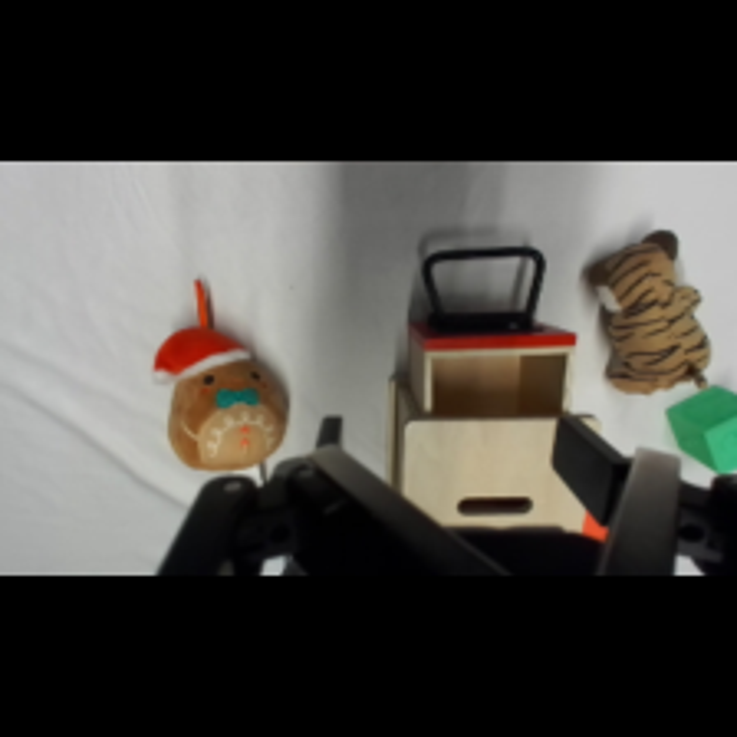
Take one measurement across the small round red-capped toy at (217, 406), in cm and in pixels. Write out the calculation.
Real span ≈ 13.0 cm
Edge pixels: (167, 342), (261, 461)
Span in pixels = sqrt((261 - 167)^2 + (461 - 342)^2) = 152 px
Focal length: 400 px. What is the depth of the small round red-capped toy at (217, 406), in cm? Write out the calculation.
Distance = focal length * real span / span in pixels = 400 * 13.0 / 152 = 34.2 cm
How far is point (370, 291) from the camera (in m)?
0.384
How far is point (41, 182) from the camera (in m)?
0.342
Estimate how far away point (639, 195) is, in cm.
37.0
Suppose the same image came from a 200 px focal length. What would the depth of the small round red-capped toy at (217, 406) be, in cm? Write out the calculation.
Distance = focal length * real span / span in pixels = 200 * 13.0 / 152 = 17.1 cm
